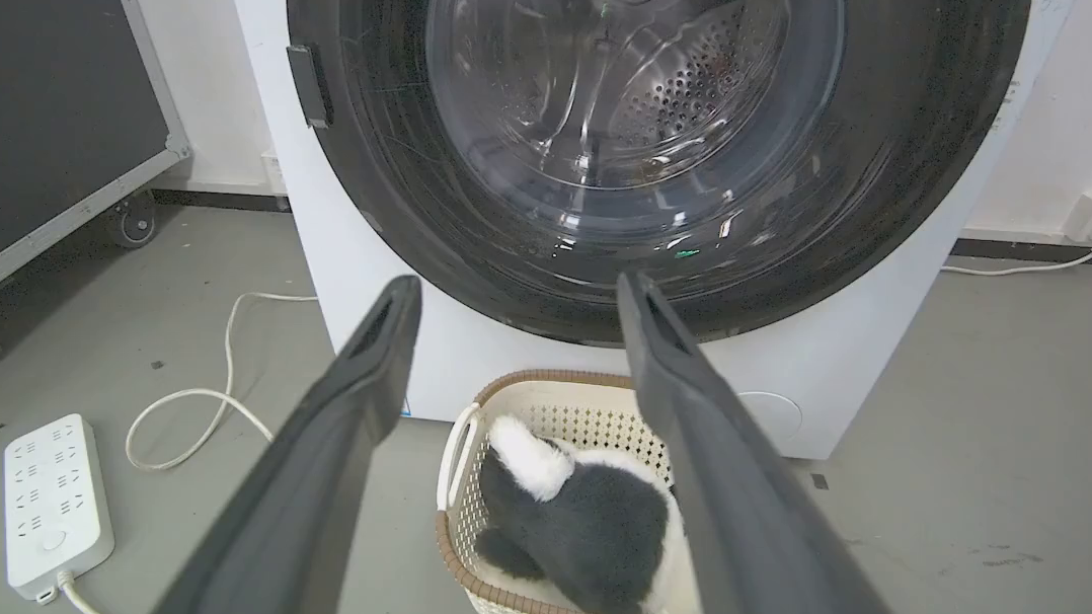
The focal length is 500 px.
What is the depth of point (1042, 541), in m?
0.533
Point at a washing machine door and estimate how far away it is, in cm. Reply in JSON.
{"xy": [922, 110], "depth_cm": 32.2}
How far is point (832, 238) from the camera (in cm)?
37.8
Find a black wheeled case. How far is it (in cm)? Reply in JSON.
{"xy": [11, 89], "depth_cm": 72.5}
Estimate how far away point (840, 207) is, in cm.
36.7
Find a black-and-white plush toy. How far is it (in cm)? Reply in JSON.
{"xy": [588, 526], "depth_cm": 44.9}
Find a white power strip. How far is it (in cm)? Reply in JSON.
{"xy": [56, 494], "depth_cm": 56.6}
